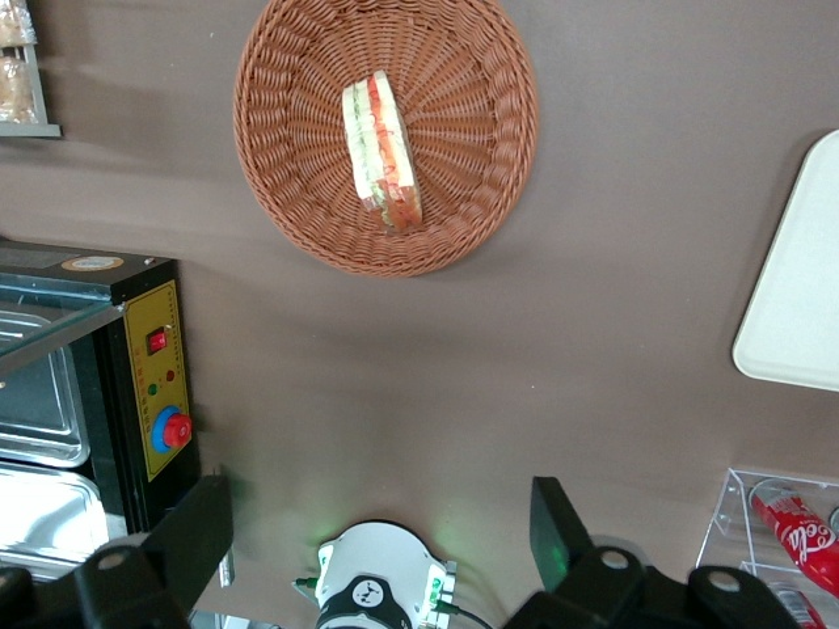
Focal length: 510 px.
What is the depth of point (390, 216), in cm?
50.7
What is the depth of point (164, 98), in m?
0.55
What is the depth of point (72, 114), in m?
0.57
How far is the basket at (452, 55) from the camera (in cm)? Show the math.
Real size ≈ 29.4 cm
Opposite edges: (236, 138), (535, 138)
Size in pixels = 535 - 236 = 299 px
Distance from the camera = focal length · real size / size in pixels = 510 · 29.4 / 299 = 50.1 cm
